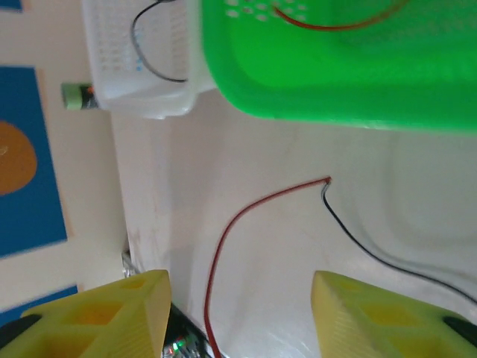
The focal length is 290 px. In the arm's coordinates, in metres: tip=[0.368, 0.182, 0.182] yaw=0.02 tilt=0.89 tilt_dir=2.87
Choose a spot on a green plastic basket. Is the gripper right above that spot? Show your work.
Green plastic basket: pixel (399, 72)
Where the gripper would land: (427, 190)
Error right in the image ≈ -0.019 m
Error up in the image ≈ 0.076 m
Image right, in the arm's axes = (cos(yaw), sin(yaw)) = (cos(0.02), sin(0.02)) = (1.000, 0.020)
Image up, in the arm's axes = (-sin(yaw), cos(yaw)) = (-0.020, 1.000)
Move = error right × image right + error up × image up = -0.019 × (1.000, 0.020) + 0.076 × (-0.020, 1.000) = (-0.021, 0.076) m
Goal = tip + move = (0.368, 0.182) + (-0.021, 0.076) = (0.347, 0.258) m
Distance to move = √((-0.021)² + 0.076²) = 0.079 m
Lined up (within 0.02 m)? 0.079 ≥ 0.02, so no
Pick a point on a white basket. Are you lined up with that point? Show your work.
White basket: pixel (127, 87)
Where the gripper would land: (427, 190)
Error right in the image ≈ -0.351 m
Error up in the image ≈ 0.081 m
Image right, in the arm's axes = (cos(yaw), sin(yaw)) = (cos(0.02), sin(0.02)) = (1.000, 0.020)
Image up, in the arm's axes = (-sin(yaw), cos(yaw)) = (-0.020, 1.000)
Move = error right × image right + error up × image up = -0.351 × (1.000, 0.020) + 0.081 × (-0.020, 1.000) = (-0.353, 0.074) m
Goal = tip + move = (0.368, 0.182) + (-0.353, 0.074) = (0.015, 0.256) m
Distance to move = √((-0.353)² + 0.074²) = 0.361 m
Lined up (within 0.02 m)? 0.361 ≥ 0.02, so no
